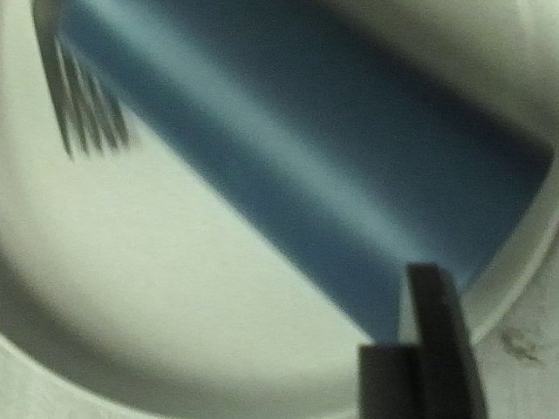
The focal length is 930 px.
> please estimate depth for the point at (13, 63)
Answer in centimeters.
35.2 cm.
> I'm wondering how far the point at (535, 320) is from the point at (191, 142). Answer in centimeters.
16.3 cm.
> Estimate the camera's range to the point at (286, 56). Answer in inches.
11.3 in.
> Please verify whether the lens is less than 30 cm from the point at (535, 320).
Nope.
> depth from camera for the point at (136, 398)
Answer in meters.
0.343 m.
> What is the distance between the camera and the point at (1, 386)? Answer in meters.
0.350 m.
